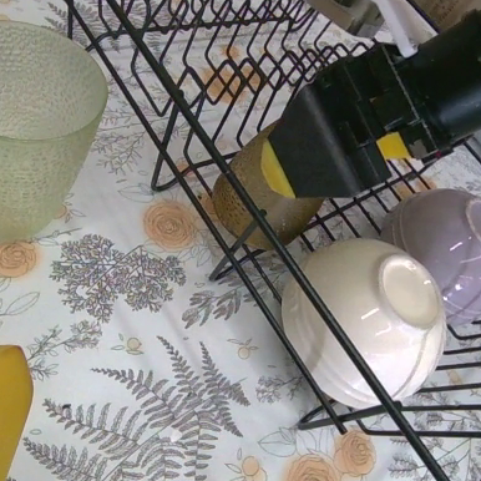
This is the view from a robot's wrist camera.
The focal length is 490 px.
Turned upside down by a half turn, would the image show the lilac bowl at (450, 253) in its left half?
yes
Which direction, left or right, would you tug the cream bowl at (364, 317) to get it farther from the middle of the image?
right
